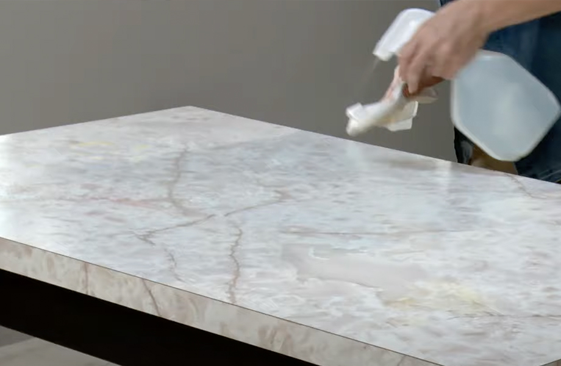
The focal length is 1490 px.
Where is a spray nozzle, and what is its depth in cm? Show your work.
Pixel: (400, 32)
Edges: (377, 57), (423, 9)
Apparent span = √((423 - 377)² + (57 - 9)²) = 66 px
Real span ≈ 10.1 cm
Distance = focal length × real span / apparent span = 1490 × 10.1 / 66 = 228.0 cm
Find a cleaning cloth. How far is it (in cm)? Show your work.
Pixel: (389, 108)
Edges: (347, 125), (435, 90)
Apparent span = √((435 - 347)² + (125 - 90)²) = 95 px
Real span ≈ 14.1 cm
Distance = focal length × real span / apparent span = 1490 × 14.1 / 95 = 221.1 cm
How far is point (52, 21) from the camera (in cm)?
284.0
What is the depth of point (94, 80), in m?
2.937
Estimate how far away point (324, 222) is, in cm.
185.1
